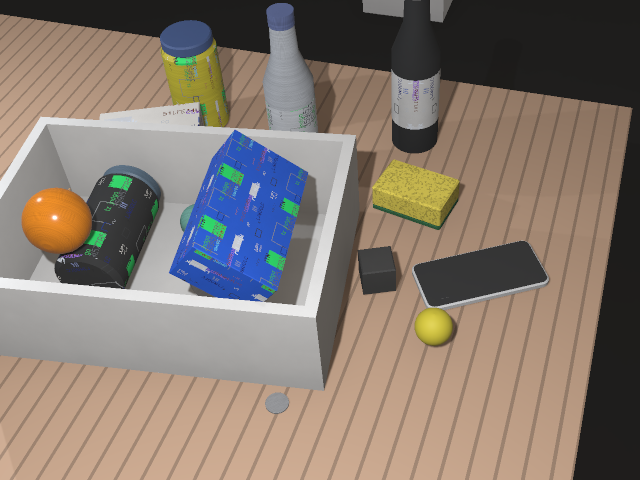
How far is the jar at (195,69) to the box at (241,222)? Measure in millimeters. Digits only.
308
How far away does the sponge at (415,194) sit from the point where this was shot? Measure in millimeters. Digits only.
990
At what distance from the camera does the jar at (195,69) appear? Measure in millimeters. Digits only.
1063
